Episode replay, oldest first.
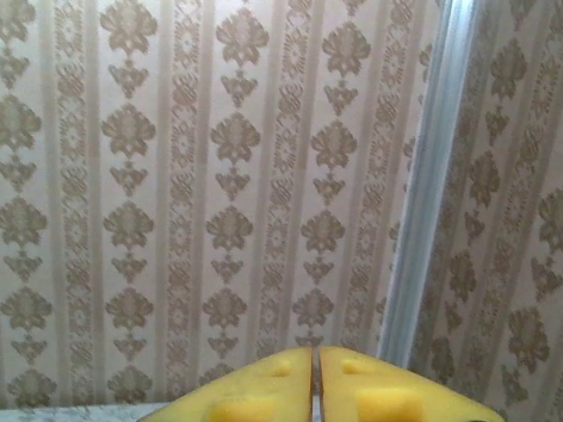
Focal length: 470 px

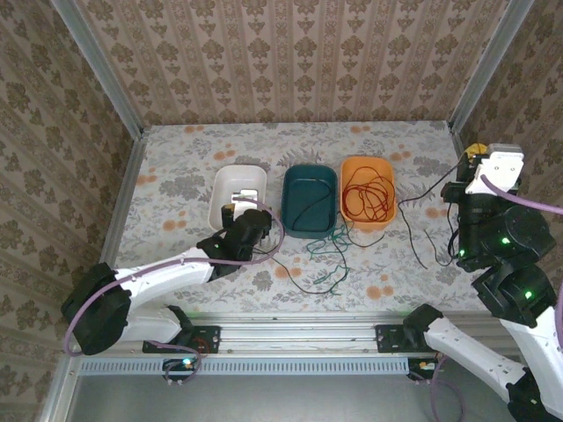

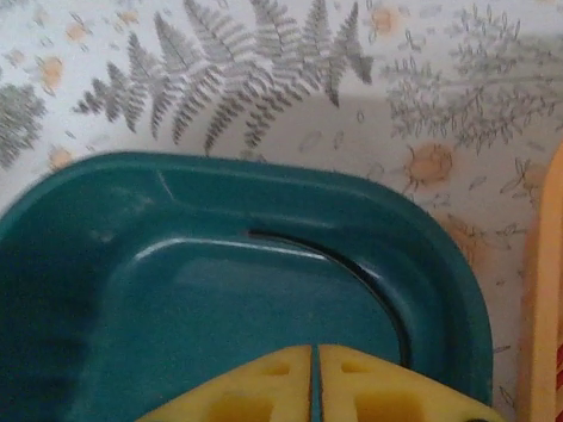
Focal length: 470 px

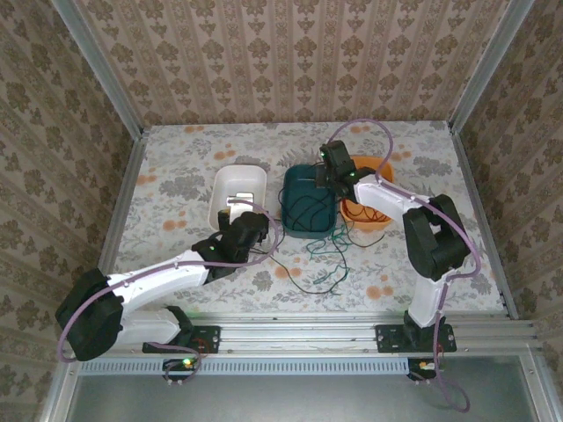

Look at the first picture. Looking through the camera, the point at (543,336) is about 46 cm away.
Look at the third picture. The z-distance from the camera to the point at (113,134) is 24 cm.
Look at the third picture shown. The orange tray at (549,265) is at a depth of 12 cm.
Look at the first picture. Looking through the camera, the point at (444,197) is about 66 cm away.
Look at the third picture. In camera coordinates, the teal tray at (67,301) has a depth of 19 cm.
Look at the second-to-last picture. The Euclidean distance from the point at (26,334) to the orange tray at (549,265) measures 18 cm.
